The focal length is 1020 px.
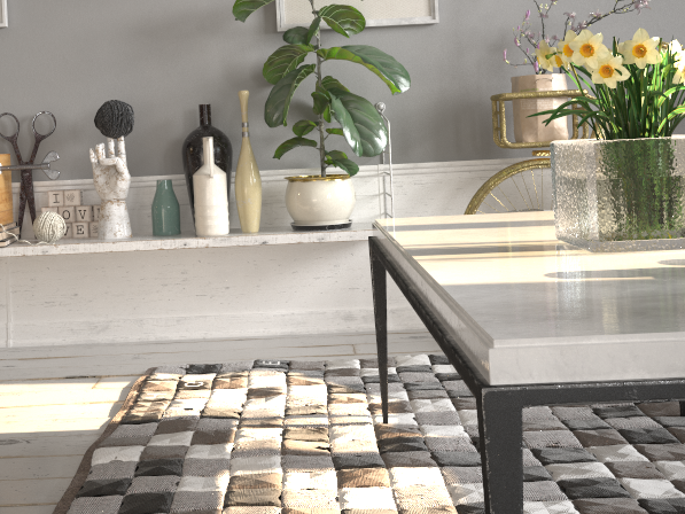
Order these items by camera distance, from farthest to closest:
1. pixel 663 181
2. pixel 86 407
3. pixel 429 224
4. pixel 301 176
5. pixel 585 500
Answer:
1. pixel 301 176
2. pixel 86 407
3. pixel 429 224
4. pixel 585 500
5. pixel 663 181

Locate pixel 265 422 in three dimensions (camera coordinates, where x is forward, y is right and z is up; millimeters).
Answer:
(2507, -188, -398)

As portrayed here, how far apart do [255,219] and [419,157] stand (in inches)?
26.1

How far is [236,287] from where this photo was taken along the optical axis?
3.70 meters

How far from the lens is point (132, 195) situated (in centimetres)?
364

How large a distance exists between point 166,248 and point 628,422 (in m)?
1.60

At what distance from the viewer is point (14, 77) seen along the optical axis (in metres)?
3.57

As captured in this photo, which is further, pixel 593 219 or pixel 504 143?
pixel 504 143

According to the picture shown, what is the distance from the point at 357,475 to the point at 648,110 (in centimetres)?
94

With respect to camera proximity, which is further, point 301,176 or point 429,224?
point 301,176

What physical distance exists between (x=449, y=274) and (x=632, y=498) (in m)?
0.78

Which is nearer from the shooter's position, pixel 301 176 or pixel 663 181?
pixel 663 181

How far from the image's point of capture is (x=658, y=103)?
162cm

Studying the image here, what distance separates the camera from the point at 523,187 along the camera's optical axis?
12.2 ft

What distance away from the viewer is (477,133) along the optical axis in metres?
3.68

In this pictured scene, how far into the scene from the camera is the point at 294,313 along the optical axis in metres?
3.71

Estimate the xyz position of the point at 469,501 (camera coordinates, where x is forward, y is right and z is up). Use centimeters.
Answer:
(197, 23, -45)

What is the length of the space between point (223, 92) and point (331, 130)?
1.52 feet

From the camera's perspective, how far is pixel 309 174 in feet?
12.0

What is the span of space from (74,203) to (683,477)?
88.5 inches

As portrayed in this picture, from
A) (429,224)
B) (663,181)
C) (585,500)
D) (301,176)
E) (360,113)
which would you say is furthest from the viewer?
(301,176)

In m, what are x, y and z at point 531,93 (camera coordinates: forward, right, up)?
(3.39, 0.63, 0.54)

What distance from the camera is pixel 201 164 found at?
3454mm
